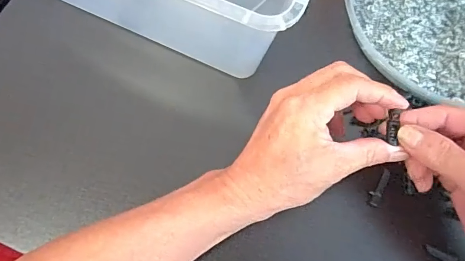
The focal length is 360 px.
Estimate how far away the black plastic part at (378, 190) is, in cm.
31.4
